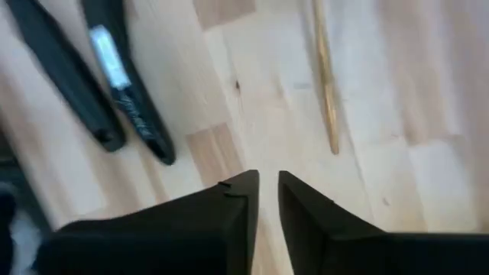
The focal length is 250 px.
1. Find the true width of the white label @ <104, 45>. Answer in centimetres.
Something like 1.3 cm.
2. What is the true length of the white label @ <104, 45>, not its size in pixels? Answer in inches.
Around 1.7 in long.
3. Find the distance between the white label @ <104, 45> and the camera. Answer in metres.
Approximately 0.163 m.
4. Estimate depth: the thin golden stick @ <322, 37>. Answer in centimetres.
It's about 19.1 cm away.
